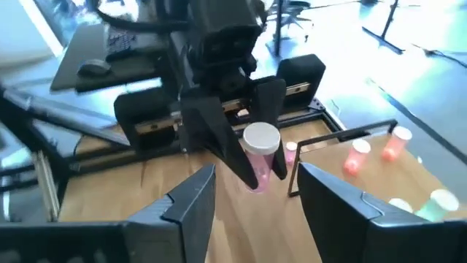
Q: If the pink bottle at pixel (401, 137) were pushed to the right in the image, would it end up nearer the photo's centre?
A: no
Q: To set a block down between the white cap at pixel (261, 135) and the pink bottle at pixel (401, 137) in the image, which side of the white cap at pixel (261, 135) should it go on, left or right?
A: right
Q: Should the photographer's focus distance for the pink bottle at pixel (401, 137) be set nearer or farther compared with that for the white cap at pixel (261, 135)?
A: farther
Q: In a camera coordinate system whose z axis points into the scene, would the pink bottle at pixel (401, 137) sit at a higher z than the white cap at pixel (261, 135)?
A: yes
